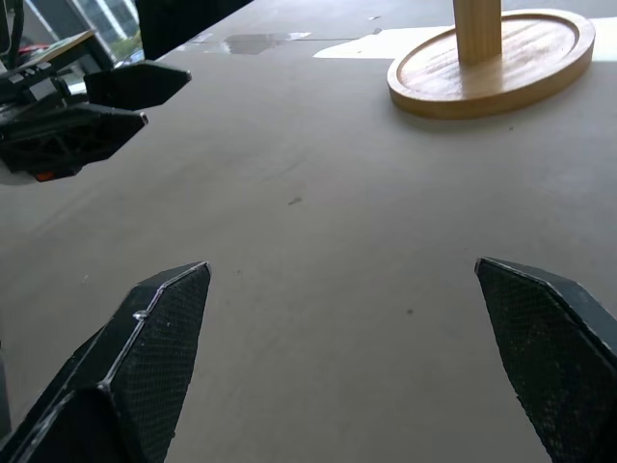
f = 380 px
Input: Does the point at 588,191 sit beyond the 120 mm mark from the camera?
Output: yes
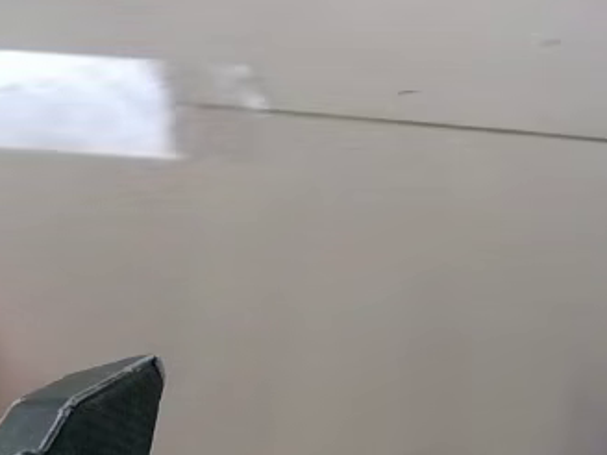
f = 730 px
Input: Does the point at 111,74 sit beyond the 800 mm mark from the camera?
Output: no
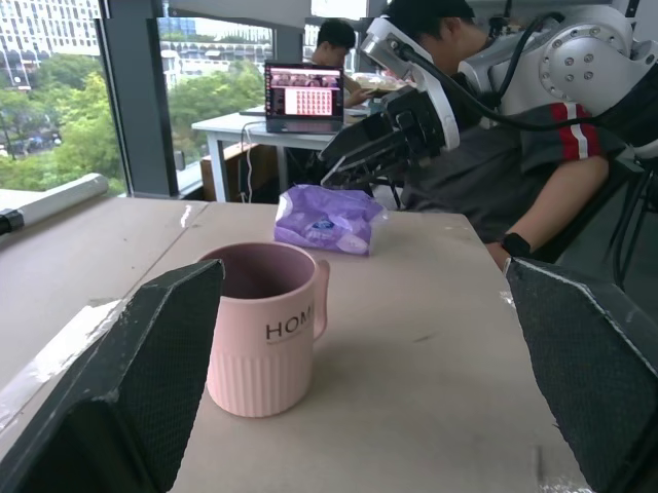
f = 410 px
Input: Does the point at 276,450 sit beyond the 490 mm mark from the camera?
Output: no
